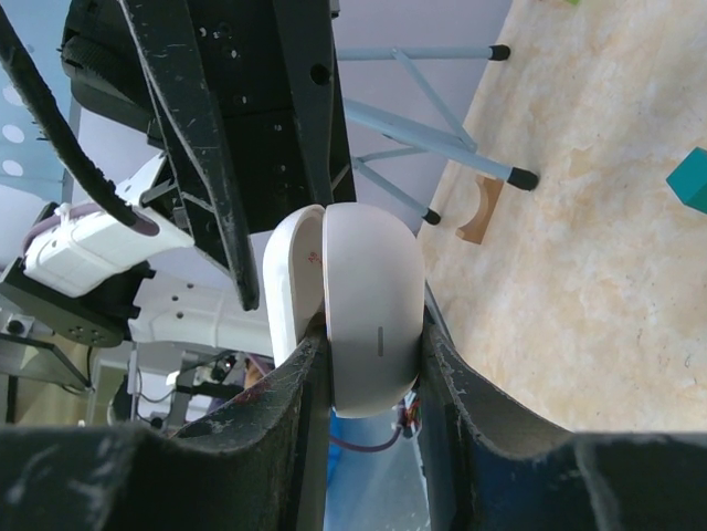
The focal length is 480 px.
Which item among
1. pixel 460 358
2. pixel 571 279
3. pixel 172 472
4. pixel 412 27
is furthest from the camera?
pixel 412 27

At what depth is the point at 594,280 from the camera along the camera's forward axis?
346mm

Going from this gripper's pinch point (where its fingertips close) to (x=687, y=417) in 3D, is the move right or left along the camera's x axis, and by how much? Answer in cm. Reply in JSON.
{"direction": "right", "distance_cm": 17.6}

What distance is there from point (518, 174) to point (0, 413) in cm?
441.2

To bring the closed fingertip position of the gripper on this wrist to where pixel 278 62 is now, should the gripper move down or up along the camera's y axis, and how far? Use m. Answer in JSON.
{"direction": "up", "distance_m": 0.095}

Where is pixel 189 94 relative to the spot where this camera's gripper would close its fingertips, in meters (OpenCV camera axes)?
(-0.063, -0.079, 0.016)

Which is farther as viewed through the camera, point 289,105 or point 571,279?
point 571,279

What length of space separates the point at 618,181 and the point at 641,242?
0.200ft

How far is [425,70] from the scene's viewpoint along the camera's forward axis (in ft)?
2.307

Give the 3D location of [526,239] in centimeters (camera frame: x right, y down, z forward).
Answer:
(16.9, -2.5, 45.2)

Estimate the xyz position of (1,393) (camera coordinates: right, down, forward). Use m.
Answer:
(-2.591, 0.944, 3.716)

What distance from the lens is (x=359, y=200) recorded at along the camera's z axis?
31.84 inches

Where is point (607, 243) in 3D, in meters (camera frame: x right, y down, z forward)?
(0.190, -0.016, 0.341)

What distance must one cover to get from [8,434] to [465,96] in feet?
2.433

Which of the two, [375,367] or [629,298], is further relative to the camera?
[629,298]

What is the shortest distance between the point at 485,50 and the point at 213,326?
1.530 feet

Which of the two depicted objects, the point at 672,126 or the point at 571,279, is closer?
the point at 672,126

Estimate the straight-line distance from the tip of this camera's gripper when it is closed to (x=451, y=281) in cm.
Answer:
47.0

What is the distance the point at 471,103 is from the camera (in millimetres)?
705

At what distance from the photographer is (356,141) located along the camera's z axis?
652 millimetres

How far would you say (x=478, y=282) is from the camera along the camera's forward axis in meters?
0.530

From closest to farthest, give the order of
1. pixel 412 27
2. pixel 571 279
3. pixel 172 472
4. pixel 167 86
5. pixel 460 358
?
pixel 172 472
pixel 460 358
pixel 167 86
pixel 571 279
pixel 412 27

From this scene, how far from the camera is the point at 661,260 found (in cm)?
29.0

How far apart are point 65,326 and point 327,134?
0.416 meters

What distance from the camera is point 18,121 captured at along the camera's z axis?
20.21 inches

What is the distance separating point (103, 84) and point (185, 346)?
2.267 ft

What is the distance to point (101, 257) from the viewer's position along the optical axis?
1.342ft
